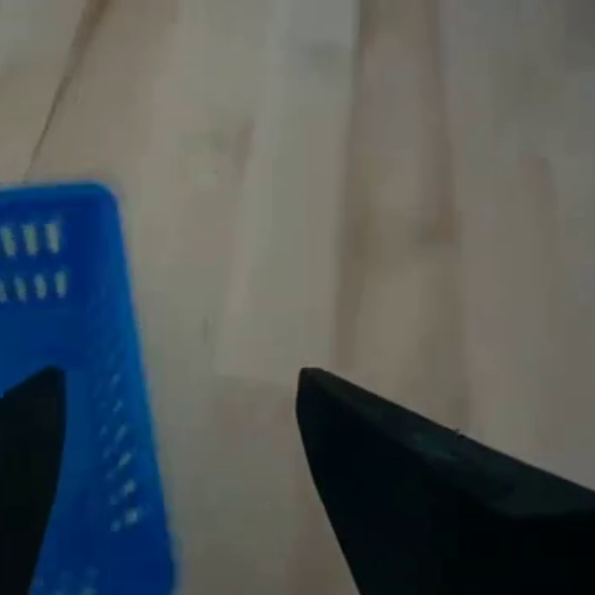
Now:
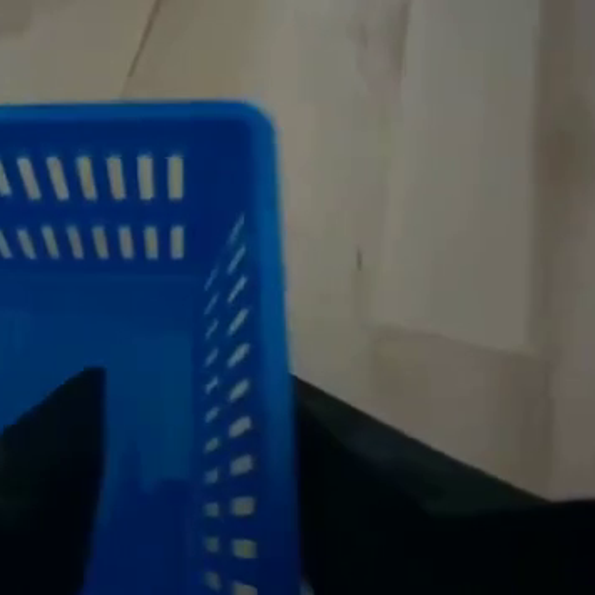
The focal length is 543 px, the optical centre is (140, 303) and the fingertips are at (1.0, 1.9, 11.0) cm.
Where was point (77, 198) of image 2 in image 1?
out of view
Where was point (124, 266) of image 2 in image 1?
[21, 307]
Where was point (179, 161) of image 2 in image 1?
[55, 225]
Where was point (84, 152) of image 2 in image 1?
out of view
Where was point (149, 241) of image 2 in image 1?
[39, 285]
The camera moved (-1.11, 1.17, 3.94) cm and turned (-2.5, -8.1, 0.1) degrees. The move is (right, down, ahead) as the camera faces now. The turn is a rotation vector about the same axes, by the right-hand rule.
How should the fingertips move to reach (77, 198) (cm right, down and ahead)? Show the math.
Match in image 1: out of view, so can't triangulate
Estimated depth ≈ 13.5 cm
Right of the camera = (x − centre x) × depth / focal length = (77 − 140) × 13.5 / 543 = -1.6 cm
Down from the camera = (y − centre y) × depth / focal length = (198 − 303) × 13.5 / 543 = -2.6 cm
Offset = (right, down, depth) − fingertips = (-1.6, -2.6, 13.5) − (1.0, 1.9, 11.0) = (-2.6, -4.5, 2.5) cm
Between the fingers? no
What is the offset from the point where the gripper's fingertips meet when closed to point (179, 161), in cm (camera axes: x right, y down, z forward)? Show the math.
Match in image 1: (55, 225)
Lens distortion: small
Without the rotation = (55, 225) rotated by (2.5, 8.1, -0.1) degrees = (132, 202)
Parallax in x = 132 − 179 = -47 px
Pixels from centre = 132 − 140 = -8 px
Depth = (focal length × move right − pixels from centre × move ahead) / parallax = (543 × (-1.11) − (-8) × 3.94) / (-47) = (-602.73 − (-31.52)) / (-47) = -571.21 / (-47) = 12.2 cm
Right of the camera = (x − centre x) × depth / focal length = (179 − 140) × 12.2 / 543 = 0.9 cm
Down from the camera = (y − centre y) × depth / focal length = (161 − 303) × 12.2 / 543 = -3.2 cm
Offset = (right, down, depth) − fingertips = (0.9, -3.2, 12.2) − (1.0, 1.9, 11.0) = (-0.1, -5.1, 1.2) cm
Between the fingers? no
